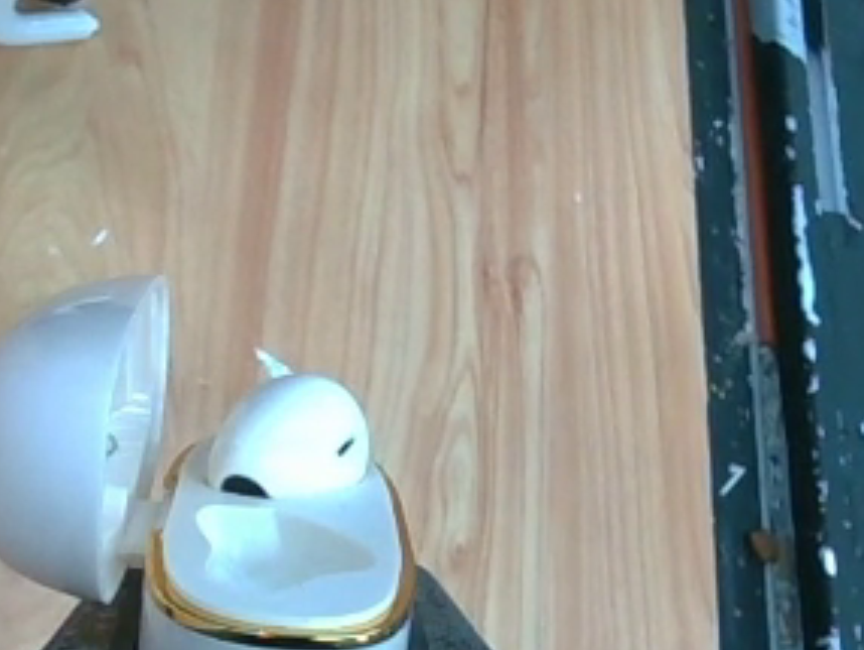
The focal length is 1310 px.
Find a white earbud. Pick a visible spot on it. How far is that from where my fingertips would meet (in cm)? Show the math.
Where the fingertips would meet: at (270, 592), depth ≈ 14.9 cm
White earbud: at (291, 448), depth ≈ 12.4 cm
Forward = object depth - fingertip depth = 12.4 - 14.9 = -2.5 cm
Right of the fingertips ≈ 0.2 cm
Down from the fingertips ≈ -1.6 cm
Straight-line distance = √(forward² + right² + down²) = √((-2.5)² + 0.2² + (-1.6)²) = 3.0 cm
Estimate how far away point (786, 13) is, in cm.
39.2
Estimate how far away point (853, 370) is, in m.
0.359
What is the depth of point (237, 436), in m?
0.124
